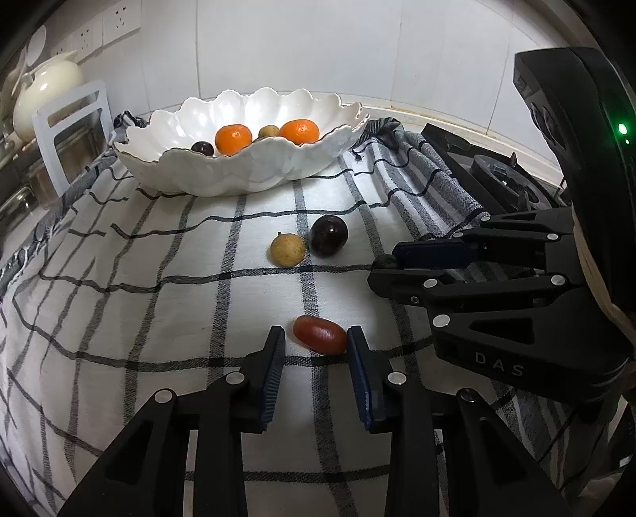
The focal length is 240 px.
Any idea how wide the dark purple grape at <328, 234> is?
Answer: 2.6 cm
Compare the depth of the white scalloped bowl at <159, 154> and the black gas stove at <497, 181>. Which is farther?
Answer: The white scalloped bowl
